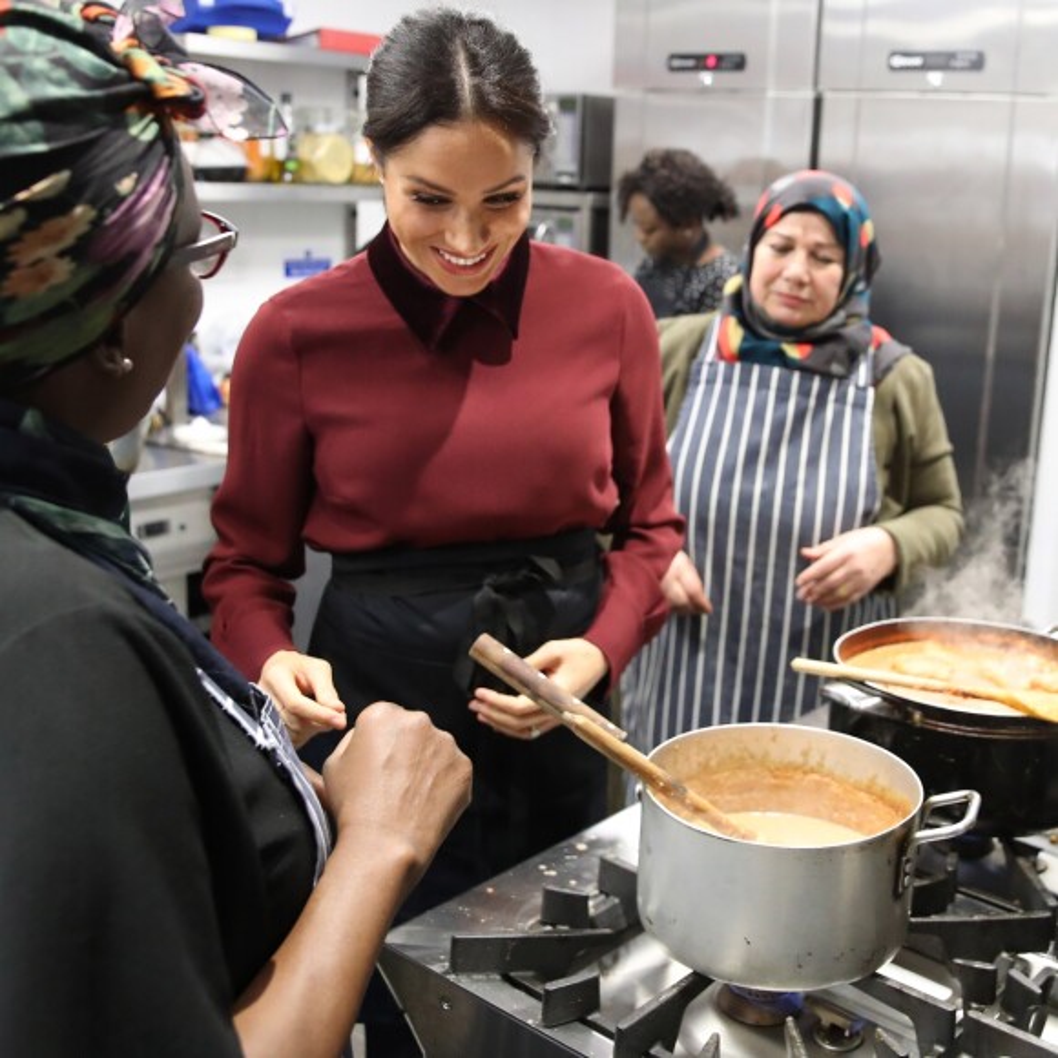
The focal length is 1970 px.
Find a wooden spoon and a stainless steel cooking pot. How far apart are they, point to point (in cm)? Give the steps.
Wooden spoon: pixel (599, 734), depth ~ 188.2 cm
Stainless steel cooking pot: pixel (774, 881), depth ~ 175.4 cm
Gap across the image ~ 19.2 cm
Depth gap = 188.2 - 175.4 = 12.8 cm
Straight-line distance = sqrt(gap across the image**2 + depth gap**2) = sqrt(19.2**2 + 12.8**2) = 23.1 cm
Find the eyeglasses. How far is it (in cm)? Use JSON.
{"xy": [208, 247], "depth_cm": 157.7}
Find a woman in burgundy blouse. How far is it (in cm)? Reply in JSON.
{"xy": [453, 455], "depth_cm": 229.8}
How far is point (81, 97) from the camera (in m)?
1.44
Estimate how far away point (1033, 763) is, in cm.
201.5
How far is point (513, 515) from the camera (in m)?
2.32
